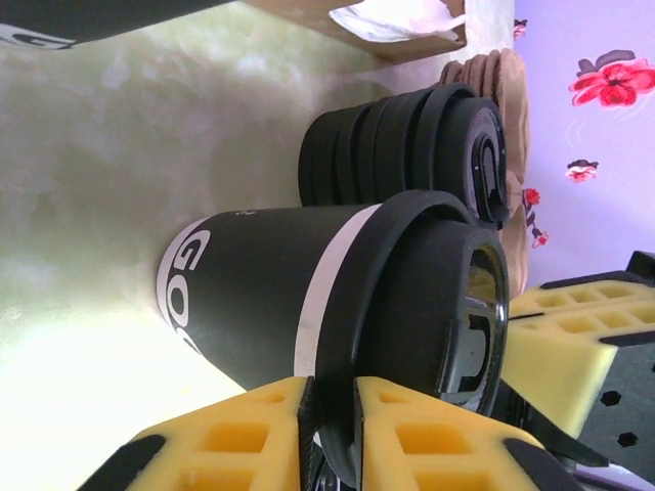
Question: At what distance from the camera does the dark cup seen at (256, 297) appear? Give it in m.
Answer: Somewhere near 0.118 m.

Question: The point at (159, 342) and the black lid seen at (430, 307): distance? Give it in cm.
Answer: About 12.7 cm apart.

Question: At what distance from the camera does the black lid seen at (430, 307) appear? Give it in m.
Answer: I'd estimate 0.095 m.

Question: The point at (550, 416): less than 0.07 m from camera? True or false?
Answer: False

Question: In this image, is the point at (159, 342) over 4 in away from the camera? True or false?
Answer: True

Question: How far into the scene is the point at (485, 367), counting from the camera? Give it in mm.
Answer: Close to 121 mm.

